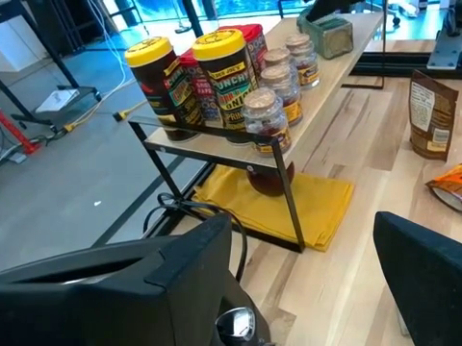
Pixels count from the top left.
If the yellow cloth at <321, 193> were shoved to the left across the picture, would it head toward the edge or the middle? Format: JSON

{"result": "the middle"}

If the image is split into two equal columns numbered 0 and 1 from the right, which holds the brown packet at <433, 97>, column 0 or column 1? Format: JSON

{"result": "column 0"}

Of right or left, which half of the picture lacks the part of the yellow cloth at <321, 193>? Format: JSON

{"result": "left"}

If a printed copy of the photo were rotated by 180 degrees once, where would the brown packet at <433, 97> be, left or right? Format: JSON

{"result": "left"}

